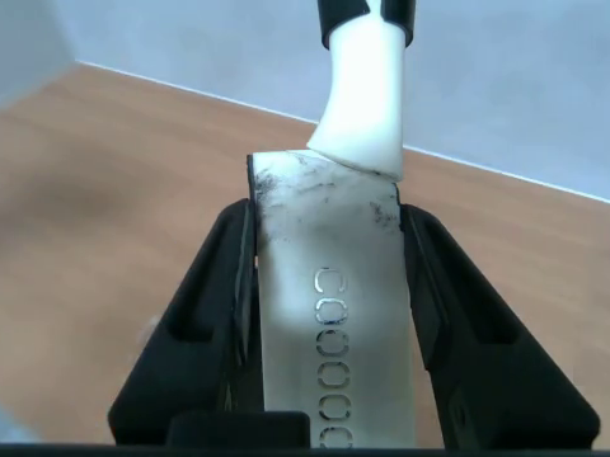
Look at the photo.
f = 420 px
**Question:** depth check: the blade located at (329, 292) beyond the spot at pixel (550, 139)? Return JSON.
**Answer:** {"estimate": false}

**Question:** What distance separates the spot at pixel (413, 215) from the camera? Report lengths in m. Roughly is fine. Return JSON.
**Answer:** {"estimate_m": 0.12}

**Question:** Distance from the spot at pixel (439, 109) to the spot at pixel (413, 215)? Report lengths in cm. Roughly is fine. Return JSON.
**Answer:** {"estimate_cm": 54}

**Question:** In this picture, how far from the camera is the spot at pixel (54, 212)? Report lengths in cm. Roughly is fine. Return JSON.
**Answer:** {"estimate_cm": 65}

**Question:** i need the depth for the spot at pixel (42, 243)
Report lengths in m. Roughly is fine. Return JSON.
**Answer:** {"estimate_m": 0.60}

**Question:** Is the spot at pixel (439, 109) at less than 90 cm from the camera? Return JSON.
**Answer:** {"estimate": true}

